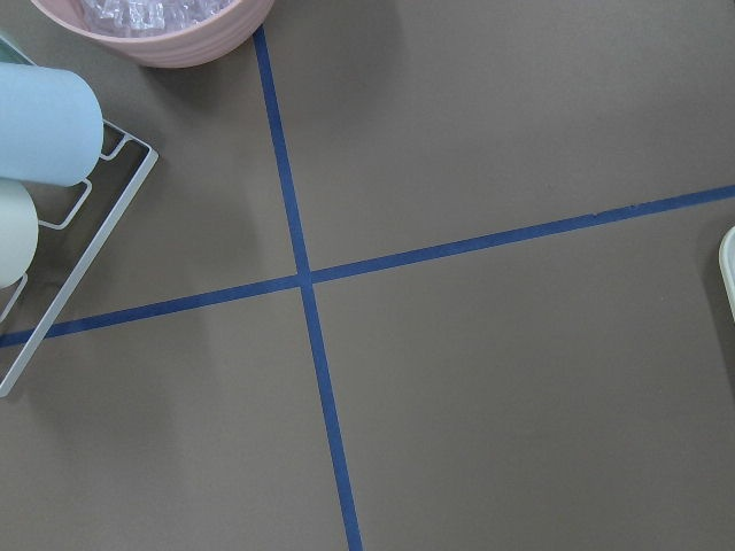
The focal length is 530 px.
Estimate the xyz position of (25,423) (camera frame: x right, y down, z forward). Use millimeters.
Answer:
(-262, 111, 408)

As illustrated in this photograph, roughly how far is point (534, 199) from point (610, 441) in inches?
7.56

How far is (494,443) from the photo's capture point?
398 mm

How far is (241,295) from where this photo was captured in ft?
1.372

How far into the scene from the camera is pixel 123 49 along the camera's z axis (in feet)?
1.181

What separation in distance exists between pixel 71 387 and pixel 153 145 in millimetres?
202

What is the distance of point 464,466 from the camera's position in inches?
15.59

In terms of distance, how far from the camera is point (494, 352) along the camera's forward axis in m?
0.407

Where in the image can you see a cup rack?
(100, 242)

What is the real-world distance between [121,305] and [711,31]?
0.532m

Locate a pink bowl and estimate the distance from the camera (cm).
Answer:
[151,23], 39.6 cm

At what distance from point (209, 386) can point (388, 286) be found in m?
0.157

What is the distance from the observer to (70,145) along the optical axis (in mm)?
324

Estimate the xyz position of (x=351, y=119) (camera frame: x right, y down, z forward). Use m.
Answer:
(-0.013, -0.130, 0.437)

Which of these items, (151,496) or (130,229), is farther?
(130,229)

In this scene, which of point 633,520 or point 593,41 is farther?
point 593,41

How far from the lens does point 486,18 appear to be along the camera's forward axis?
44.7 centimetres

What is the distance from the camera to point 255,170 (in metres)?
0.433
